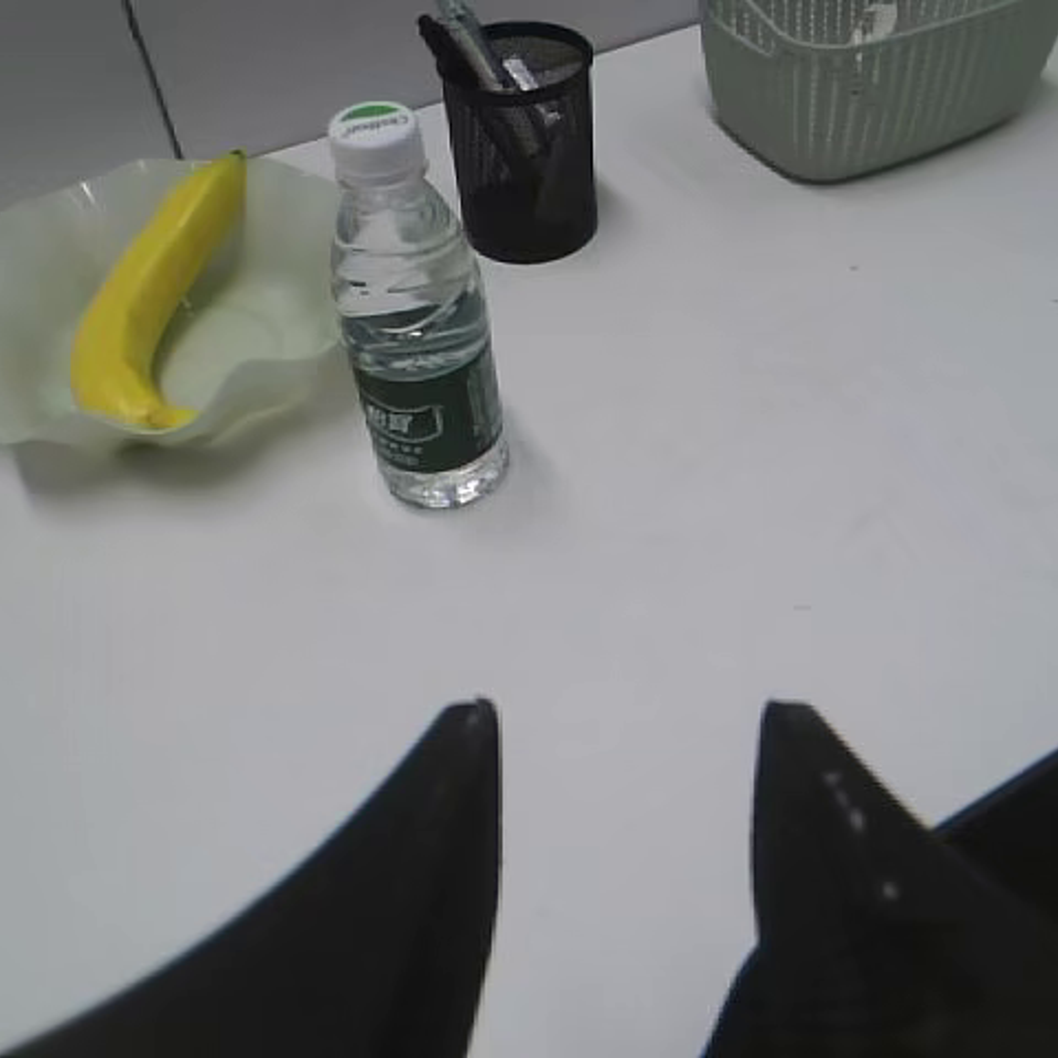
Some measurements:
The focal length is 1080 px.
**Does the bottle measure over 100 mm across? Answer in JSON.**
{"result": false}

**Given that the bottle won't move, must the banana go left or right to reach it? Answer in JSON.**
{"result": "right"}

